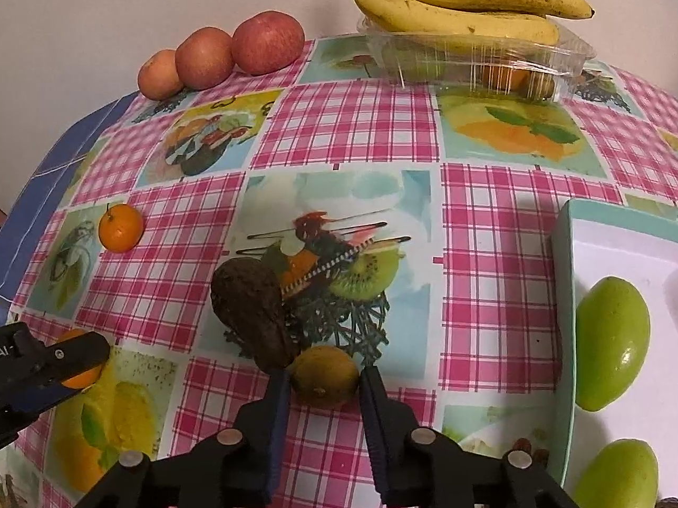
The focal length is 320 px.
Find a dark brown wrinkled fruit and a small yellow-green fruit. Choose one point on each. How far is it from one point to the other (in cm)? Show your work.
Dark brown wrinkled fruit: pixel (252, 316), depth ≈ 13.1 cm
Small yellow-green fruit: pixel (326, 377), depth ≈ 11.3 cm
Gap in the image plane ≈ 3.6 cm
Depth gap = 13.1 − 11.3 = 1.8 cm
Distance = √(gap in the image plane² + depth gap²) = √(3.6² + 1.8²) = 4.0 cm
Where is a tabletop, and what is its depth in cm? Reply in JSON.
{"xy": [349, 142], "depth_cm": 18.9}
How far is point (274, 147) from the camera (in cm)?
20.6
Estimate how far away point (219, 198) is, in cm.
19.9
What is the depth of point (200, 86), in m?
0.295
